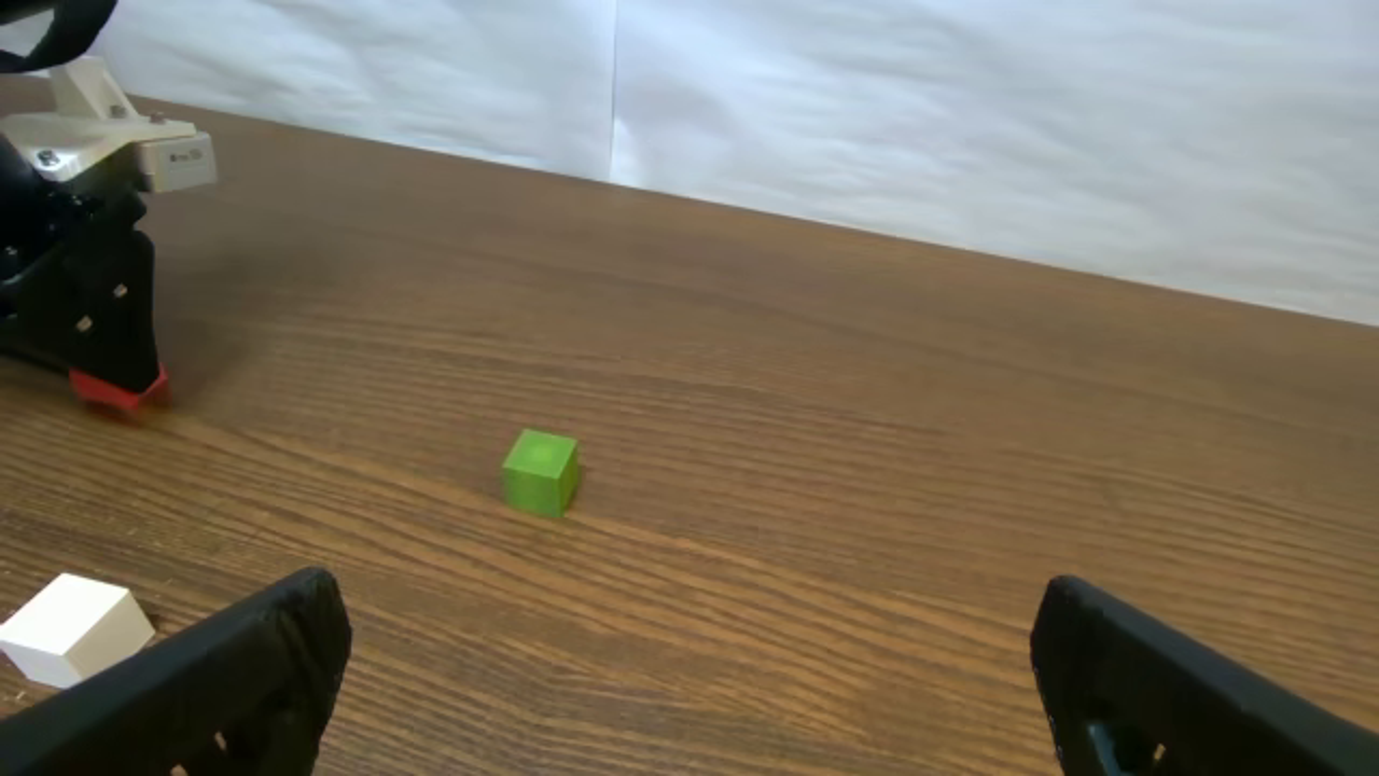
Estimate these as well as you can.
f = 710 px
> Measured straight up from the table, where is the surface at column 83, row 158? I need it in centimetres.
11.9 cm
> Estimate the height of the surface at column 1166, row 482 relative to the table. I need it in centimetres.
0.0 cm
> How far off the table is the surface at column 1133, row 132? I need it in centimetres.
11.8 cm
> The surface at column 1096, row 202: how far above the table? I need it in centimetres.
6.2 cm
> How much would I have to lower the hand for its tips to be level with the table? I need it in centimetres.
16.3 cm
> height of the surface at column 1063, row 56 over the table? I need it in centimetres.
16.1 cm
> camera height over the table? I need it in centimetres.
24.8 cm
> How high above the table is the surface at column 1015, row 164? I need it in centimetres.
8.0 cm
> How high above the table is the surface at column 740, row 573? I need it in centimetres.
0.0 cm
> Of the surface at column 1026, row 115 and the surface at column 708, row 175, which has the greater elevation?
the surface at column 1026, row 115
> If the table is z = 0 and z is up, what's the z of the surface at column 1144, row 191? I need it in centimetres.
7.7 cm
